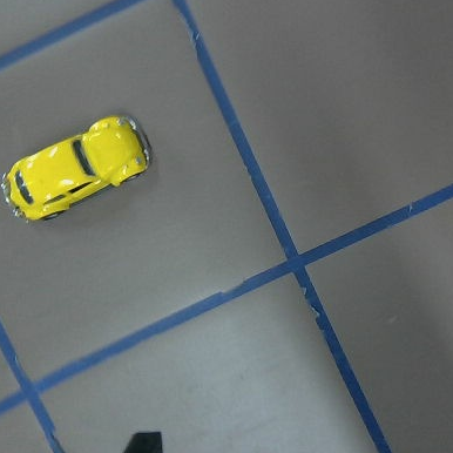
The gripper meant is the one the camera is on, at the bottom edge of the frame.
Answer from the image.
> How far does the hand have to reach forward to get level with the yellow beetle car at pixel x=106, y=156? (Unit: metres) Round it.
0.25
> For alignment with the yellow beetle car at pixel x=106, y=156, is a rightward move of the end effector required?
No
